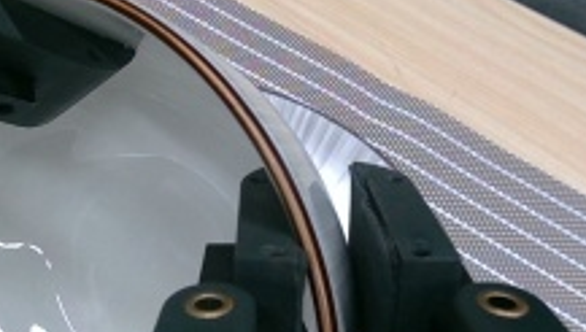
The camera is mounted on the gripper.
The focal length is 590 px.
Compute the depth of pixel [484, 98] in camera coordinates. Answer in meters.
Approximately 0.292 m.
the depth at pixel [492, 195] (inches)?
Around 10.2 in.
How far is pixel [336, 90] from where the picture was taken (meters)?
0.274 m, roughly.
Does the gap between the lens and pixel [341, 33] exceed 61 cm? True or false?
false
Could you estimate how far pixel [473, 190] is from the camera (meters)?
I'd estimate 0.258 m.
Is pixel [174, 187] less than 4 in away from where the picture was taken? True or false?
false
